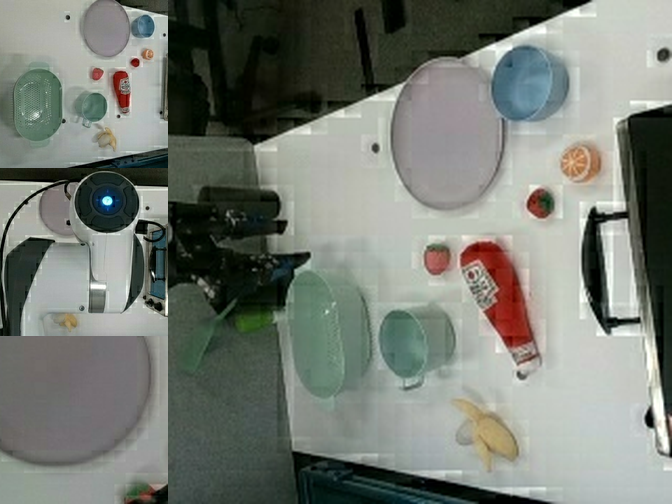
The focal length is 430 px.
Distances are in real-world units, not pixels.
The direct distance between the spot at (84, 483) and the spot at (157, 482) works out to 3.9 inches.
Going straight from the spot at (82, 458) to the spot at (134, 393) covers 4.3 inches.
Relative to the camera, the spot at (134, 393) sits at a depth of 22.6 inches.
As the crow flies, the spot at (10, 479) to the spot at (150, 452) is 7.5 inches.
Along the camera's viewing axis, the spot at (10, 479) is 24.5 inches out.
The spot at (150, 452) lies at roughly 23.1 inches from the camera.
